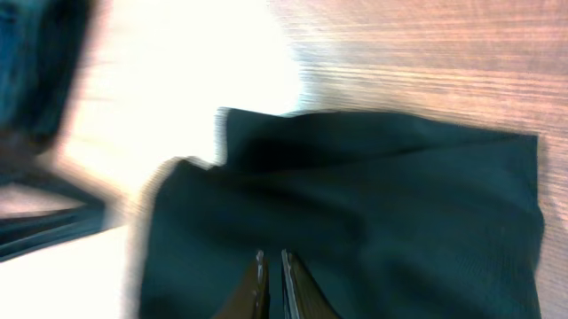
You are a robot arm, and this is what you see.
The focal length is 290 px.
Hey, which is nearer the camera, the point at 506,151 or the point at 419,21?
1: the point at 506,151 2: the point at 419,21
1

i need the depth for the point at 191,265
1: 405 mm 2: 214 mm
2

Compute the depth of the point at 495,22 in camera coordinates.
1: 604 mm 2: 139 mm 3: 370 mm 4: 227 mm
2

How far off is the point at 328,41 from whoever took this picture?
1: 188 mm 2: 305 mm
1

